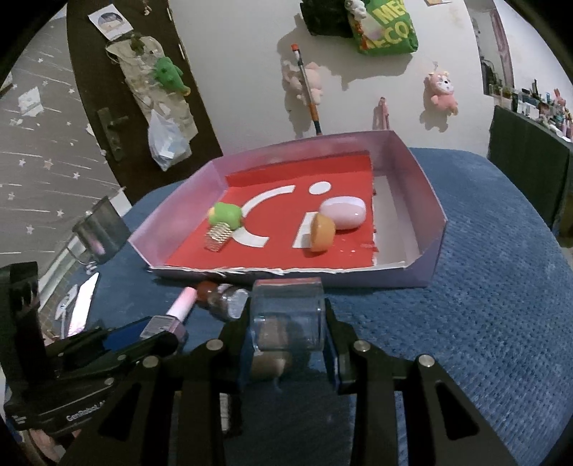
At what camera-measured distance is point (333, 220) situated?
21.8 centimetres

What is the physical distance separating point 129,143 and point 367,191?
972mm

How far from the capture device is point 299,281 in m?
0.107

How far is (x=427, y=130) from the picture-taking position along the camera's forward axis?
0.940 meters

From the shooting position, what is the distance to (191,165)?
1.097 m

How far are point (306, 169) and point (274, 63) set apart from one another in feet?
3.492

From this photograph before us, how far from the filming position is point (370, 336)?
0.142 metres

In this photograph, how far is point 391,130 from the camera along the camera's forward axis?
0.253 m

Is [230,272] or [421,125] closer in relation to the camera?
[230,272]

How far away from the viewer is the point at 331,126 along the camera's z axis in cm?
110.9

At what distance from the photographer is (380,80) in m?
0.833

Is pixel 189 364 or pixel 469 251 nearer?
pixel 189 364

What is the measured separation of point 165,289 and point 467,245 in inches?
13.56

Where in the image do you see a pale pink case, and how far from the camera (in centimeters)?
[343,213], 21.3 centimeters

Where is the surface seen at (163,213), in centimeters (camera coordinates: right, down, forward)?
(-17.3, -5.0, 27.2)

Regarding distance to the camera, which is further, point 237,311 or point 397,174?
point 397,174

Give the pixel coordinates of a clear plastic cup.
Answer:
[286,315]

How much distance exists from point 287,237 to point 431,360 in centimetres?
20.1

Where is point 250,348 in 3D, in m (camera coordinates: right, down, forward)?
(-0.016, 0.045, 0.091)
